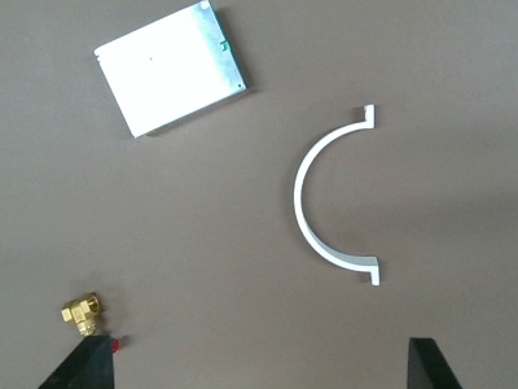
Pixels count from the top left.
Distance from the claw tips to the silver plate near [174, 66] is estimated at 41 cm.
